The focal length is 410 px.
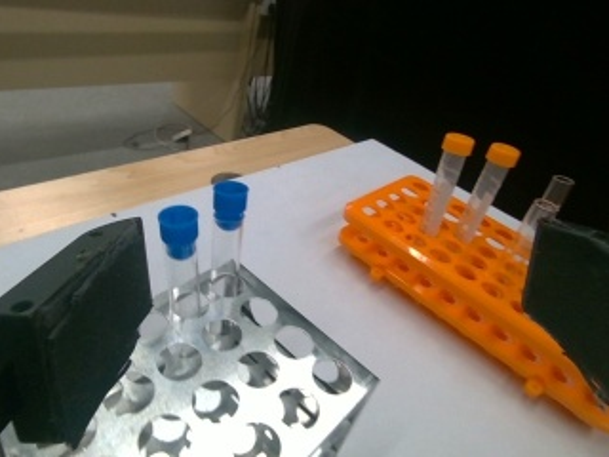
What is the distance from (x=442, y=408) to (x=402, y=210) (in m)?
0.166

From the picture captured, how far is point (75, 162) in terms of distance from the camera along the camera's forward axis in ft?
5.173

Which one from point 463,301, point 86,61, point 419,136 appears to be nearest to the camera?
point 463,301

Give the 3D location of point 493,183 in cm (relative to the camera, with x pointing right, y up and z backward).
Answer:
(14.6, 3.5, -32.2)

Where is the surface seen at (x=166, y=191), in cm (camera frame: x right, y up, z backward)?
(-14.5, 3.9, -43.0)

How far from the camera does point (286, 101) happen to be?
4.751 feet

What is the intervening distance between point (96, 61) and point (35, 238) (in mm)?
1300

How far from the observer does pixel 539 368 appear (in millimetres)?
290

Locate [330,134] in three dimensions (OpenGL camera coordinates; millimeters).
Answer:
(40, 147, -649)

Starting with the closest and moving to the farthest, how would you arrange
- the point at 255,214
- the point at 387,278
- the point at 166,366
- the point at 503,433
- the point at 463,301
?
the point at 166,366 → the point at 503,433 → the point at 463,301 → the point at 387,278 → the point at 255,214

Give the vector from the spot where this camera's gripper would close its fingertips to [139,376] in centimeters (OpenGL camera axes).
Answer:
(-7.2, -5.7, -5.0)

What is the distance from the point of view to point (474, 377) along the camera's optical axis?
0.300 m

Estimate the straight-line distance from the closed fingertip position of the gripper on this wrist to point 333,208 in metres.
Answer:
0.327

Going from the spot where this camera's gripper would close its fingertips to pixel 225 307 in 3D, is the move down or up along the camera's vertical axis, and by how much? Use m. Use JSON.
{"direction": "down", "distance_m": 0.037}

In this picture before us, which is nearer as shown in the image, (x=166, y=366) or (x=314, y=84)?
(x=166, y=366)

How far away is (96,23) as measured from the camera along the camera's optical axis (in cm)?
129.5

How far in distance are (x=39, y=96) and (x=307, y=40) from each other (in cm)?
143.7

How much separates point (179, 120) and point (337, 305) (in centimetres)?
191.9

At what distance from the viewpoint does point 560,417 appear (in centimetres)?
28.9

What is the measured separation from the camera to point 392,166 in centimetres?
55.1

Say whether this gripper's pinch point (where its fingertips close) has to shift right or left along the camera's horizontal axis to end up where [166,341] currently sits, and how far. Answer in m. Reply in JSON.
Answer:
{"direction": "left", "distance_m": 0.067}

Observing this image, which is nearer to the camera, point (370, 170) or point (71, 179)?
point (71, 179)

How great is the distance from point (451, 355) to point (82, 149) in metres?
1.742

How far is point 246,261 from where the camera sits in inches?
13.49

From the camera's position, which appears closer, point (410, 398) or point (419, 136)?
point (410, 398)

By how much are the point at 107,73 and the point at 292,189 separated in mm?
1274

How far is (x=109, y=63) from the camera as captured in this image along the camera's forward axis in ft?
4.573
